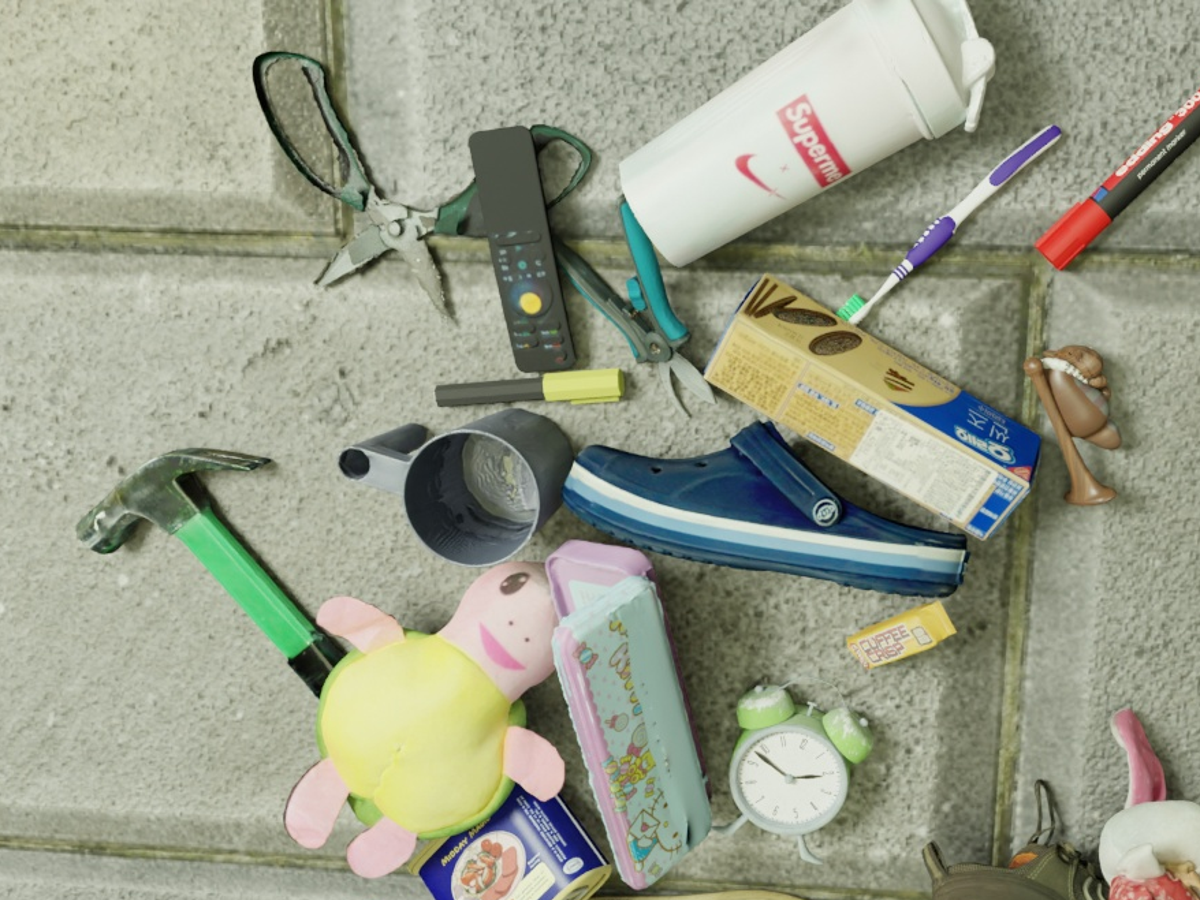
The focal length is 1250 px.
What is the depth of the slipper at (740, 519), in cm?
77.9
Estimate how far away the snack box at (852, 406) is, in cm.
77.4
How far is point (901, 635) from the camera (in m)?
0.794
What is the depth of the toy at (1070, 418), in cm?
77.8
